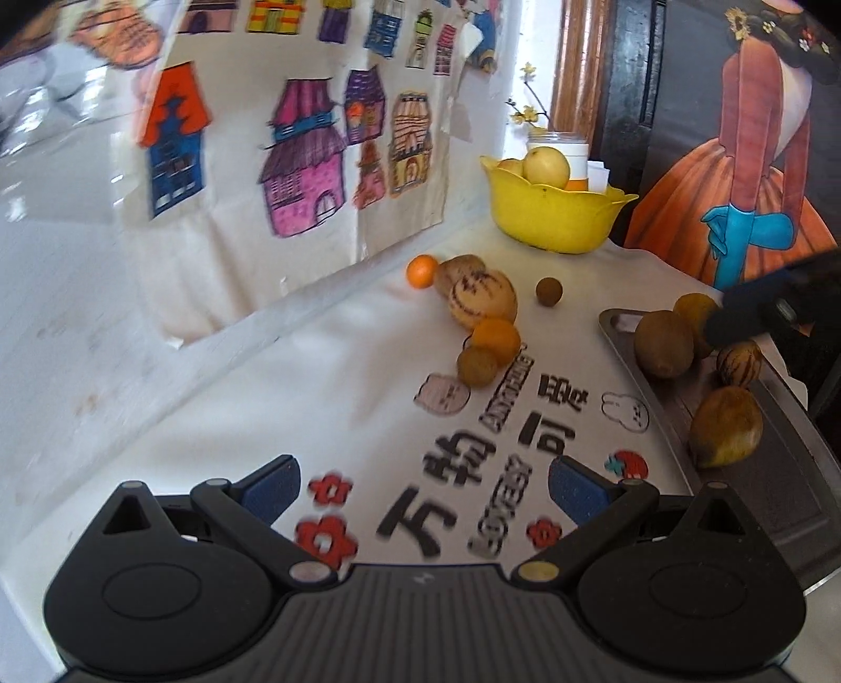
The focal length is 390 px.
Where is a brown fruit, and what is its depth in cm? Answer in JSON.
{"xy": [475, 366], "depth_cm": 24.8}
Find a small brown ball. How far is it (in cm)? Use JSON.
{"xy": [548, 290], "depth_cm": 35.5}
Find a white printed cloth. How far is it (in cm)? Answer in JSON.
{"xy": [262, 420], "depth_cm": 21.3}
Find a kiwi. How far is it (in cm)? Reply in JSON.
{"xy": [663, 342], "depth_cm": 26.4}
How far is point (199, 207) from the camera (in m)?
0.18
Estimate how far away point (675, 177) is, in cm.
62.4
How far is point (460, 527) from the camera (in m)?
0.17
